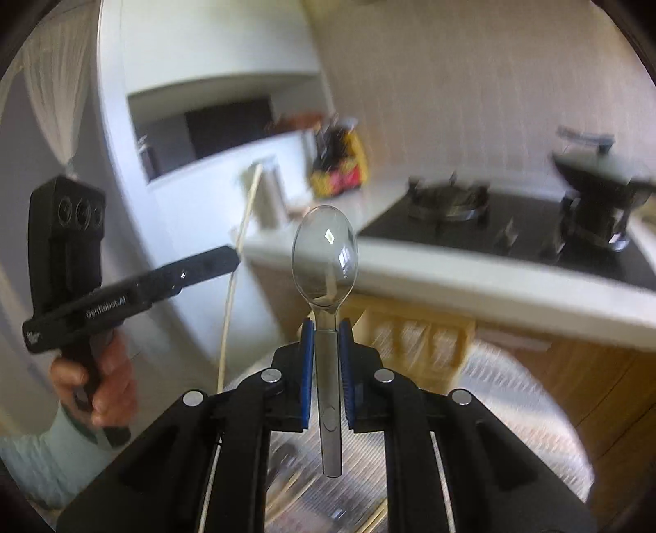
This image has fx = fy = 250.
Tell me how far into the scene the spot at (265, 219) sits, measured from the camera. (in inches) About 28.7 inches
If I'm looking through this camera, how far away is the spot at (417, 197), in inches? About 24.7 inches
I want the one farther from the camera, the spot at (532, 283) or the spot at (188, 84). The spot at (188, 84)
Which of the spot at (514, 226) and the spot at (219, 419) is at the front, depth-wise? The spot at (219, 419)
